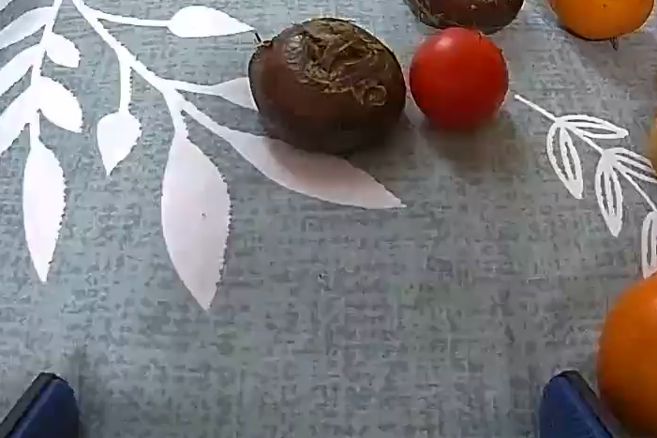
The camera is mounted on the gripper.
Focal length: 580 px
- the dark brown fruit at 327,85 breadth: 39 mm.
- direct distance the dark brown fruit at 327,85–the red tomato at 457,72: 35 mm.
